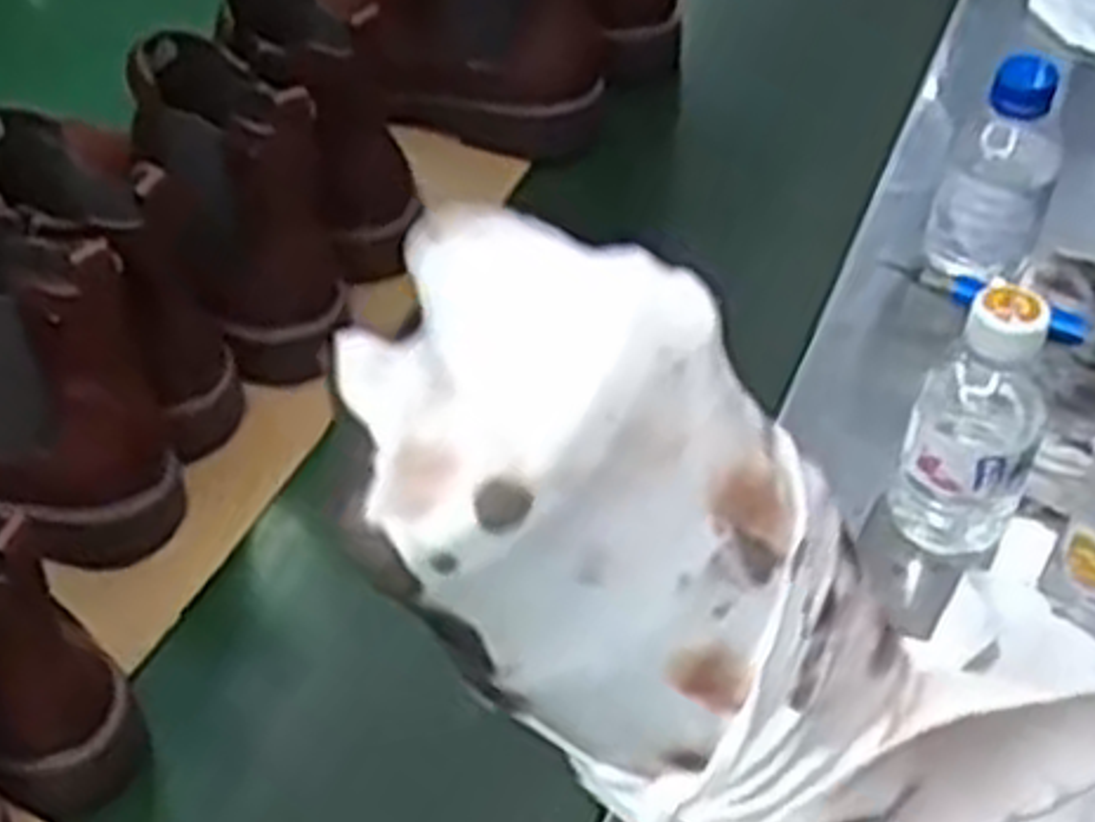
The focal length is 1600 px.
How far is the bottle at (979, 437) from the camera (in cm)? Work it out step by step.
Edges: (1020, 286), (934, 556)
Actual span ≈ 13.2 cm
Apparent span = √((1020 − 934)² + (556 − 286)²) = 283 px
Distance from the camera = focal length × actual span / apparent span = 1600 × 13.2 / 283 = 74.6 cm
